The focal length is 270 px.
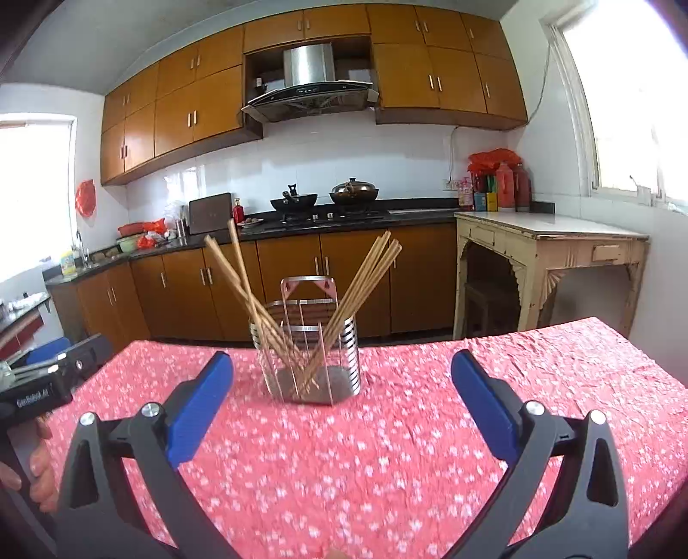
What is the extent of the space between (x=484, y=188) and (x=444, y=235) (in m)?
0.729

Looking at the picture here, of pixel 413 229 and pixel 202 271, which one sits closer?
pixel 413 229

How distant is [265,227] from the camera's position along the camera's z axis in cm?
165.8

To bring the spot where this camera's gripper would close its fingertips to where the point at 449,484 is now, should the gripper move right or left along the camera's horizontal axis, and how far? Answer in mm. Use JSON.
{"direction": "right", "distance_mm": 113}

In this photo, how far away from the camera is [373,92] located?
1.377m

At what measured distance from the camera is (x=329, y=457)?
0.866 feet

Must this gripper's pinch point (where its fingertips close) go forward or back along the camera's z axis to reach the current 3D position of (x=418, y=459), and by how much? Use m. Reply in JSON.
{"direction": "forward", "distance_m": 0.117}

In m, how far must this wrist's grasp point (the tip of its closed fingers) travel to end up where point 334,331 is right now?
0.215

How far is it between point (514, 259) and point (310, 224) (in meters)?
1.127

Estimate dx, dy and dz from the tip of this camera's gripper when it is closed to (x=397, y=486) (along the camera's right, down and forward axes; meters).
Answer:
(0.058, 0.184, 0.086)

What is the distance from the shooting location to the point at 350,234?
144.6 cm

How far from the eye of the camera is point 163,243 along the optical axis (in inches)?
70.11

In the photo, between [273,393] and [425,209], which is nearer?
[273,393]

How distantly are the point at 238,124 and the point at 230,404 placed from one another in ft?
5.655

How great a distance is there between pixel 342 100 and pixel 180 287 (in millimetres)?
1703

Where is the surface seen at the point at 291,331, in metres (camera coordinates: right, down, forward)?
(-0.072, 0.071, 0.361)

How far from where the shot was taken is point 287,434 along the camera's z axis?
0.990ft

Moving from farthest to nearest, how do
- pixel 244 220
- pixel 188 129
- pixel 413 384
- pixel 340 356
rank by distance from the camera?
pixel 244 220 > pixel 188 129 > pixel 413 384 > pixel 340 356

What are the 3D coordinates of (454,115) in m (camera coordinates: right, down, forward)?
(0.781, -1.156, 1.474)

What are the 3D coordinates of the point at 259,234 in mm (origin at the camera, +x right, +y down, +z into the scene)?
(-481, -269, 1468)

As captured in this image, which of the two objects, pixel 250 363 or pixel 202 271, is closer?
pixel 250 363

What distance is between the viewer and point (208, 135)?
1.461 meters

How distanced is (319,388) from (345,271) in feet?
3.853

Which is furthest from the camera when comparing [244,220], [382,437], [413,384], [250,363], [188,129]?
[244,220]

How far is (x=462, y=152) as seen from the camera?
5.824 ft

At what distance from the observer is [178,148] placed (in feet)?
4.921

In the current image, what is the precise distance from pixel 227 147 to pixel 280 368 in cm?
210.3
